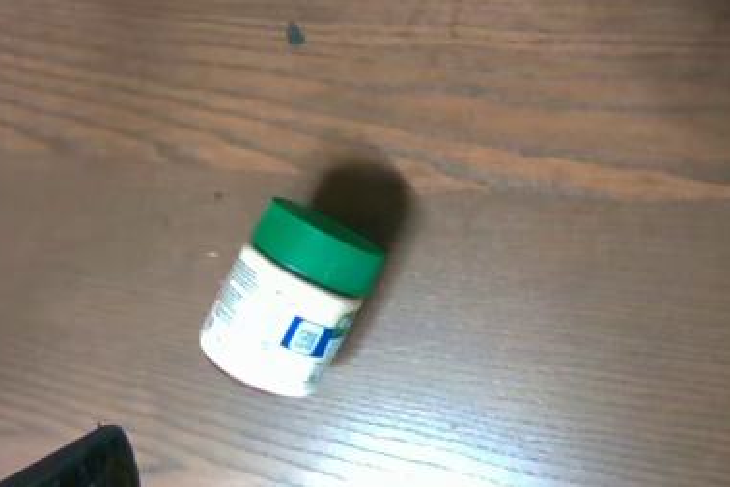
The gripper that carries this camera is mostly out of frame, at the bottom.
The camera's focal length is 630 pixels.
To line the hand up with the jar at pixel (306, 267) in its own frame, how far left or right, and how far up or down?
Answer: 2.5 in to the left, then 2.4 in down
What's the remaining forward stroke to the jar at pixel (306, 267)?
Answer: 7.5 in
